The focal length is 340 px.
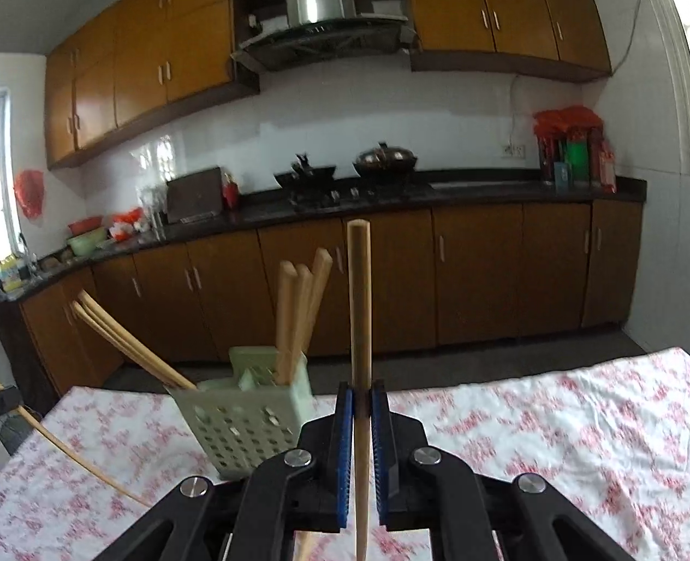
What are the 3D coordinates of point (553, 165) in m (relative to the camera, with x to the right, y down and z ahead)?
(1.148, -0.667, 1.546)

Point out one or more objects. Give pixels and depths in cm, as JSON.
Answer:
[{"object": "holder", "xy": [243, 417], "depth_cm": 27.4}]

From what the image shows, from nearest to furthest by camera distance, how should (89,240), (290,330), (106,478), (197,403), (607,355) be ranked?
(290,330), (197,403), (106,478), (607,355), (89,240)

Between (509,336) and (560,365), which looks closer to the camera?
(560,365)

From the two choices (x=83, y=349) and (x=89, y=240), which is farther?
(x=89, y=240)

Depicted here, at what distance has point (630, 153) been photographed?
1201 mm

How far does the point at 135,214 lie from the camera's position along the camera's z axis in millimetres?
1955

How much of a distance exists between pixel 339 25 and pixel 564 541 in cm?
167.8

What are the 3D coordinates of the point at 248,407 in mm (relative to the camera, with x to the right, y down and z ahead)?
(-85, 108, 269)

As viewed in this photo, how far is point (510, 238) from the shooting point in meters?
1.32

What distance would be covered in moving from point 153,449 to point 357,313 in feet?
1.41

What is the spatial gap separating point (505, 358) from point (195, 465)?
1446mm

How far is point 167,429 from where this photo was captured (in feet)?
1.33

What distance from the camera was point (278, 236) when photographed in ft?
4.67

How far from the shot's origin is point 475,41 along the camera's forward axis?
121.5 centimetres

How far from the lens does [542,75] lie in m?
1.46

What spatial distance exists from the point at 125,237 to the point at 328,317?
1475 mm

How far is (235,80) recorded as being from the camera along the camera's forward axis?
141.1cm
